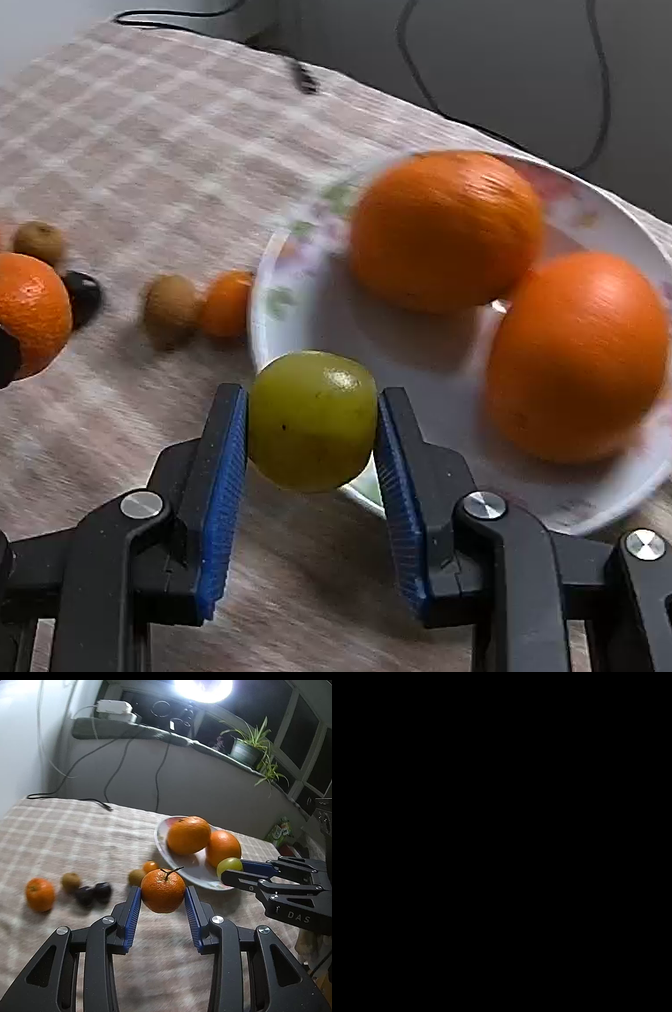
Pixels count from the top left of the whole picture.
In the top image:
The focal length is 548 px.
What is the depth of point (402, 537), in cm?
8.0
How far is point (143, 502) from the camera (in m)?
0.08
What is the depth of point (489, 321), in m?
0.22
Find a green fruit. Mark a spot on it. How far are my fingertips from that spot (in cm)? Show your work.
Where the fingertips would meet: pixel (309, 416), depth ≈ 12.9 cm
Green fruit: pixel (313, 434), depth ≈ 11.1 cm
Ahead = object depth - fingertip depth = 11.1 - 12.9 = -1.8 cm
Right of the fingertips ≈ 0.1 cm
Down from the fingertips ≈ -0.1 cm
Straight-line distance = sqrt(ahead^2 + right^2 + down^2) = sqrt((-1.8)^2 + 0.1^2 + (-0.1)^2) = 1.8 cm
